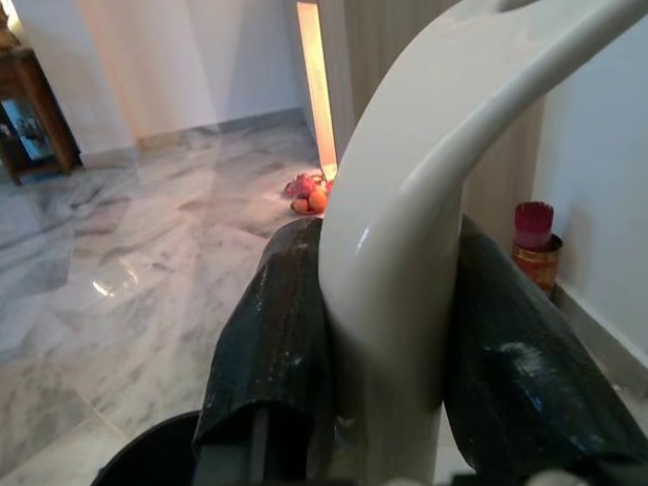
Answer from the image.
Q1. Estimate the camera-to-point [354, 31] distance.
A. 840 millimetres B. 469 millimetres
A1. A

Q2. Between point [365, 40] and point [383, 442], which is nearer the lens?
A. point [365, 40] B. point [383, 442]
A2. B

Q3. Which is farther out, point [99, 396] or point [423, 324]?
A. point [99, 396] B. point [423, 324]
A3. A

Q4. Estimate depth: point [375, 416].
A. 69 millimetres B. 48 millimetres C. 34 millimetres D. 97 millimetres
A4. A

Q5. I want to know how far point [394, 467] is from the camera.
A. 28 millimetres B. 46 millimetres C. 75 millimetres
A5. C

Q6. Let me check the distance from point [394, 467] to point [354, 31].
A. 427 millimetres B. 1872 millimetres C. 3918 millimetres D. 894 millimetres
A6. D

